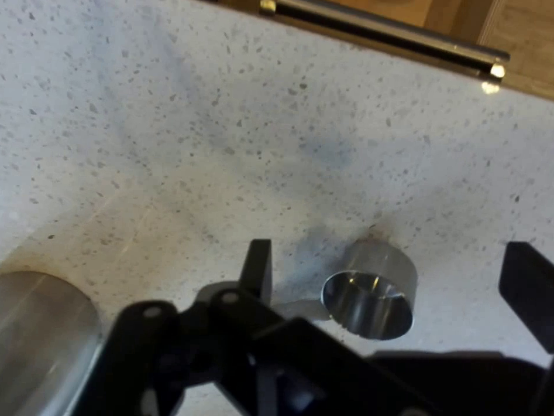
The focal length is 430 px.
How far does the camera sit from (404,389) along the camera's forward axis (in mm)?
74

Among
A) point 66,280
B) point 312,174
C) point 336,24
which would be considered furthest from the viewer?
point 66,280

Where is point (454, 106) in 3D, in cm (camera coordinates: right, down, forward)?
(9.4, -5.4, 22.3)

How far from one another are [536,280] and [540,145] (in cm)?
13.0

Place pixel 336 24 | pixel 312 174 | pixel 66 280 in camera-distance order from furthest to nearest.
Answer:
pixel 66 280 > pixel 312 174 > pixel 336 24

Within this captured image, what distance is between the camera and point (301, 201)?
0.811 ft

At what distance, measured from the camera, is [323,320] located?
0.836 feet

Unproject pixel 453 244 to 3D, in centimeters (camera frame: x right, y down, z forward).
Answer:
(10.9, 2.3, 25.8)

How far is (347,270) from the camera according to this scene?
8.90 inches

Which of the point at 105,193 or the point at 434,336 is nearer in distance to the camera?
the point at 105,193

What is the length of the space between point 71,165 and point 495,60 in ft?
0.76

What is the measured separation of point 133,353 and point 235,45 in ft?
0.53

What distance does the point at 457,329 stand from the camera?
28.6 centimetres

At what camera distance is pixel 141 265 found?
0.27 m

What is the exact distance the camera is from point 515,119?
22.4cm

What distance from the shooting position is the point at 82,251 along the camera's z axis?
0.26 meters

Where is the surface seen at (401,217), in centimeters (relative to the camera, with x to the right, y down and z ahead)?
(7.4, 0.6, 25.0)

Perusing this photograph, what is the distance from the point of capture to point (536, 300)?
0.434ft

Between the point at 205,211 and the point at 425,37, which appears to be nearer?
the point at 425,37

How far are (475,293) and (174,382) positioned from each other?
227 mm

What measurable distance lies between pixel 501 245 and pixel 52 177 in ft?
0.87

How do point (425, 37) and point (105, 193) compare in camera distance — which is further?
point (105, 193)

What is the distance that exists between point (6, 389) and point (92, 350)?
0.06 meters
